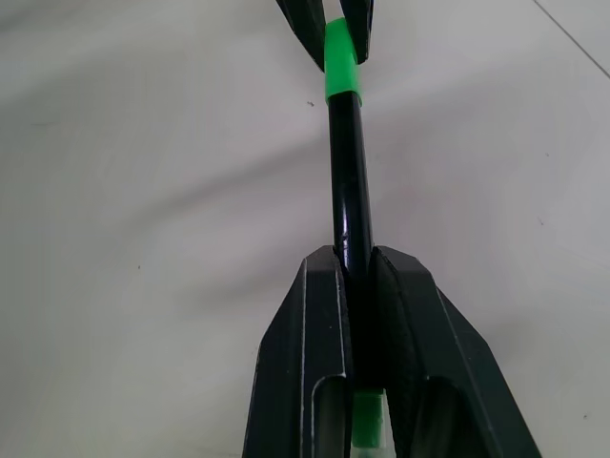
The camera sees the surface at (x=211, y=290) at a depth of 15.0 centimeters.
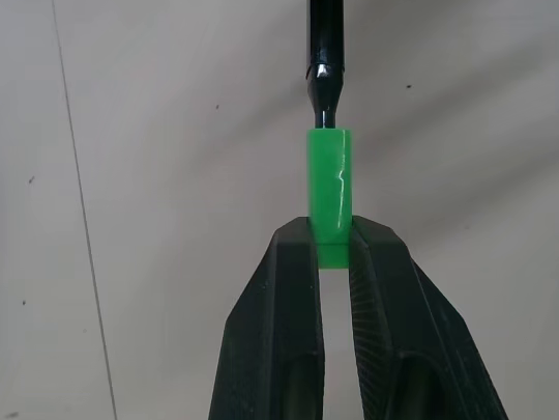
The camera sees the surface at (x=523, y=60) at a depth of 16.7 centimeters.
